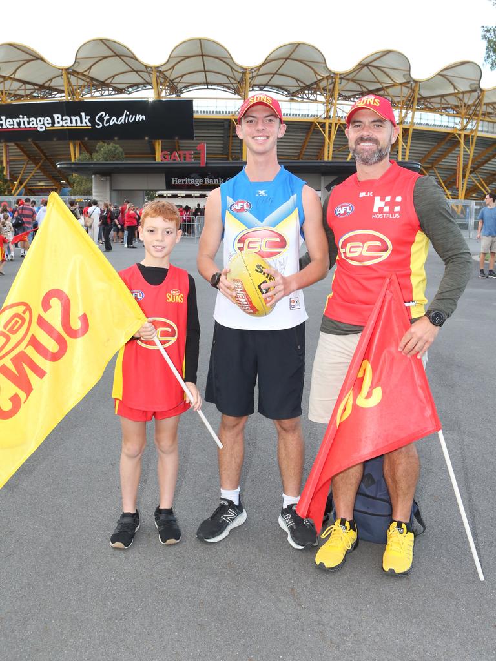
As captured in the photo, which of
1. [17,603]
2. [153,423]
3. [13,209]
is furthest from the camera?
[13,209]

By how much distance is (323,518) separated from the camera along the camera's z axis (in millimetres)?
2996

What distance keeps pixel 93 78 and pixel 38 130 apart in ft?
26.9

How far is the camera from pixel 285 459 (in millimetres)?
2988

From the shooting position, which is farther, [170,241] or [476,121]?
[476,121]

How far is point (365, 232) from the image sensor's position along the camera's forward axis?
2.65 meters

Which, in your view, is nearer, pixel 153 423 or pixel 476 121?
pixel 153 423

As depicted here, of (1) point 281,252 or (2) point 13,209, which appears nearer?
(1) point 281,252

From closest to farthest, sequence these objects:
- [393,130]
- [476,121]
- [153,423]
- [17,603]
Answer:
[17,603]
[393,130]
[153,423]
[476,121]

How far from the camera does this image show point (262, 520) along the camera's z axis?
3045 millimetres

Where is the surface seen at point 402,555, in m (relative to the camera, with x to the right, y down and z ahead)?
(0.77, 1.12, 2.55)

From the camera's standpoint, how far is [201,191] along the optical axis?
38719mm

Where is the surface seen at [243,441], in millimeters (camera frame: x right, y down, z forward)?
(-29, 665, 3049)

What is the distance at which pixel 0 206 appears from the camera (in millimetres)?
21531

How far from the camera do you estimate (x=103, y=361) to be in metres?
2.56

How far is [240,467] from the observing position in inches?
121

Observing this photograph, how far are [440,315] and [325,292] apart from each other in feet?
29.4

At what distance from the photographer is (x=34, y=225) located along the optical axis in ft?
68.4

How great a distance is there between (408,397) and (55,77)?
50.2m

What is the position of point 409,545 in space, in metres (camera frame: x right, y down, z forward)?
(0.82, 1.09, 2.60)

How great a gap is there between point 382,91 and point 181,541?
47967 millimetres

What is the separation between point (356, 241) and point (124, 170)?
3495 cm

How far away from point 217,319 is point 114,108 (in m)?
39.8
